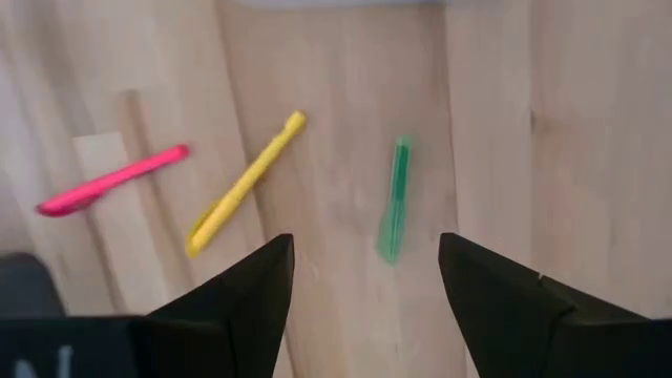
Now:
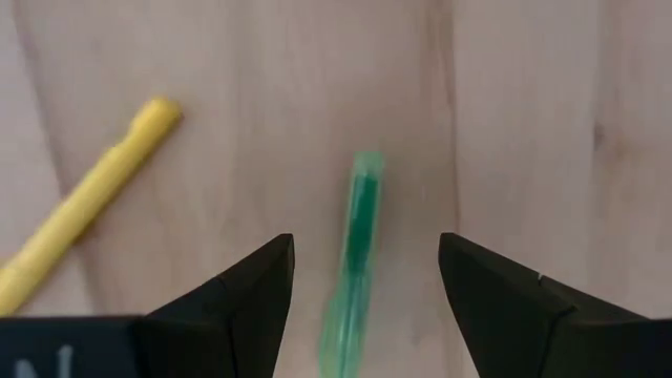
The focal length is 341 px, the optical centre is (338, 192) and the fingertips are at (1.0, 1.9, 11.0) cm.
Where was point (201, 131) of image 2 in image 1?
[317, 125]
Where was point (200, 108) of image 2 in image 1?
[316, 113]
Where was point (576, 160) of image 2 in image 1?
[520, 133]
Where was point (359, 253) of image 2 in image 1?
[400, 188]
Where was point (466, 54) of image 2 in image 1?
[456, 81]
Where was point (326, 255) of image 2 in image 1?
[381, 190]
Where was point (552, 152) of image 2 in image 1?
[505, 129]
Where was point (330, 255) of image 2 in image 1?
[383, 188]
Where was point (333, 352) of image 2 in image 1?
[386, 242]
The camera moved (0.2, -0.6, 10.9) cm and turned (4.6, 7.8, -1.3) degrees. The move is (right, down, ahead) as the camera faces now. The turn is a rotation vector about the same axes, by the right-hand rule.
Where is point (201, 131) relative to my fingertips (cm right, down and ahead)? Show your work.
Same point in image 1: (317, 125)
Lens distortion: small
With the camera's turn undone = (317, 125) rotated by (-4.6, -7.8, 1.3) degrees = (271, 151)
Shift in x = 271 - 201 = 70 px
Pixels from centre = 271 - 338 = -67 px
Depth = (focal length · move right - pixels from centre · move ahead) / shift = (341 · 0.2 - (-67) · 10.9) / 70 = (68.2 - (-730.3)) / 70 = 798.5 / 70 = 11.4 cm
Right of the camera = (x - centre x) · depth / focal length = (201 - 338) · 11.4 / 341 = -4.6 cm
Down from the camera = (y - centre y) · depth / focal length = (131 - 192) · 11.4 / 341 = -2.0 cm
From the fingertips = (right, down, depth) - fingertips = (-4.6, -2.0, 11.4) - (1.0, 1.9, 11.0) = (-5.6, -3.9, 0.4) cm
Between the fingers? no
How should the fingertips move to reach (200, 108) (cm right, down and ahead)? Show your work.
Same point in image 1: (316, 113)
Lens distortion: small
With the camera's turn undone = (316, 113) rotated by (-4.6, -7.8, 1.3) degrees = (271, 139)
Shift in x = 271 - 200 = 71 px
Pixels from centre = 271 - 338 = -67 px
Depth = (focal length · move right - pixels from centre · move ahead) / shift = (341 · 0.2 - (-67) · 10.9) / 71 = (68.2 - (-730.3)) / 71 = 798.5 / 71 = 11.2 cm
Right of the camera = (x - centre x) · depth / focal length = (200 - 338) · 11.2 / 341 = -4.5 cm
Down from the camera = (y - centre y) · depth / focal length = (108 - 192) · 11.2 / 341 = -2.8 cm
From the fingertips = (right, down, depth) - fingertips = (-4.5, -2.8, 11.2) - (1.0, 1.9, 11.0) = (-5.5, -4.7, 0.2) cm
Between the fingers? no
